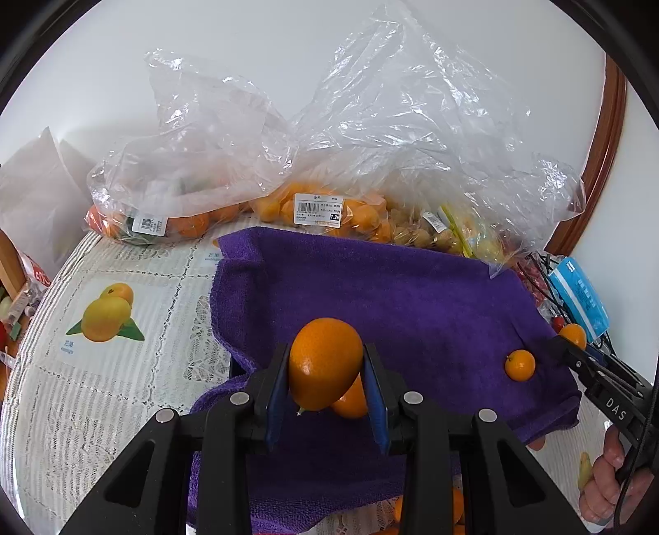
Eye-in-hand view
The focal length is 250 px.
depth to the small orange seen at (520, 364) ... 17.7 centimetres
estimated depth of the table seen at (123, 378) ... 12.9 centimetres
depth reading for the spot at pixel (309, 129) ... 16.5 centimetres
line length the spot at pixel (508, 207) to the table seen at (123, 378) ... 36.7 centimetres
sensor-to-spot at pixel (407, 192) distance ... 27.1 centimetres
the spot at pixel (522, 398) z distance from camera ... 17.4 centimetres
